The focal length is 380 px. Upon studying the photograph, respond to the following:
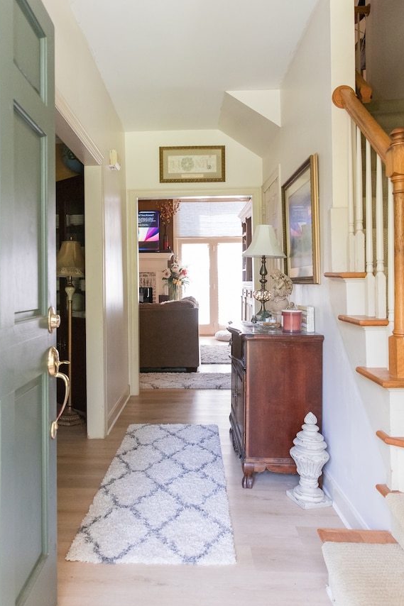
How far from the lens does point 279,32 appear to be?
250cm

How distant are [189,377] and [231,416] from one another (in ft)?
6.61

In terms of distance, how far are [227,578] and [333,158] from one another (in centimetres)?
202

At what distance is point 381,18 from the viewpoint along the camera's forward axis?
3.33 meters

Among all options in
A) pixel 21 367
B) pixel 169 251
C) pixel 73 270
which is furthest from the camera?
pixel 169 251

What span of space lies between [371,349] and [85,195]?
2410 mm

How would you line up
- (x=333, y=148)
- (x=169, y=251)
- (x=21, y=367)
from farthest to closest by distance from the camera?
(x=169, y=251) > (x=333, y=148) > (x=21, y=367)

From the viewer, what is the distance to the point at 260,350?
2.21 metres

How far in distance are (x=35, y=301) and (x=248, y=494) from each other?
166 cm

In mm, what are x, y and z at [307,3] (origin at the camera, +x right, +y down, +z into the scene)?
(639, -1809, 2231)

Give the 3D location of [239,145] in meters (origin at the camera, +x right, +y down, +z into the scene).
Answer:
(0.41, -1.70, 4.03)

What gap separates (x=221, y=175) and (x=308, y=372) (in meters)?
2.56

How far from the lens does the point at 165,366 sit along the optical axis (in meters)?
5.14

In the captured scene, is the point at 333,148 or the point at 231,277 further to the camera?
the point at 231,277

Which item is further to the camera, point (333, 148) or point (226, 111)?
point (226, 111)

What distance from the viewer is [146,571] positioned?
155 centimetres

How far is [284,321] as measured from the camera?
235 cm

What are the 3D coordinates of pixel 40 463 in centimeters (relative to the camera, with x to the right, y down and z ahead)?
(-52, 52, 123)

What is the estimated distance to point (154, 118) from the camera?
3.72m

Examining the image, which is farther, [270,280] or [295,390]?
[270,280]

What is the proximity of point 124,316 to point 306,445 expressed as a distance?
8.03ft

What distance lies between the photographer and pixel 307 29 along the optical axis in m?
2.42

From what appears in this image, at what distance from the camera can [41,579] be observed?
1194 millimetres
